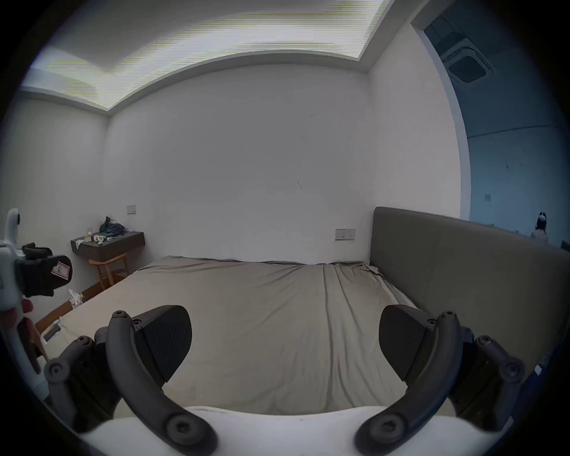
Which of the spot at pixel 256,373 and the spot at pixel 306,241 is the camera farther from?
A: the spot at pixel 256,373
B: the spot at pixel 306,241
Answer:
B: the spot at pixel 306,241
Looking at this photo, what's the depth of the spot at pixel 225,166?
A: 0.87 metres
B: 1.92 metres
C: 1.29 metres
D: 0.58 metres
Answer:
C: 1.29 metres
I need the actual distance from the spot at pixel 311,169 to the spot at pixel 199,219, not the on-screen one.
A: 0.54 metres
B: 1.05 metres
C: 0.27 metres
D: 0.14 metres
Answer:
B: 1.05 metres
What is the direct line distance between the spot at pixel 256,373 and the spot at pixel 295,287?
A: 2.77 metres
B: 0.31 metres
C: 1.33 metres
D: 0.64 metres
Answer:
D: 0.64 metres
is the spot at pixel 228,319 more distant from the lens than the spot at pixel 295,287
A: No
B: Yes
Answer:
A: No
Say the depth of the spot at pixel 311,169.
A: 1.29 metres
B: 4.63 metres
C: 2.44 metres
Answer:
A: 1.29 metres
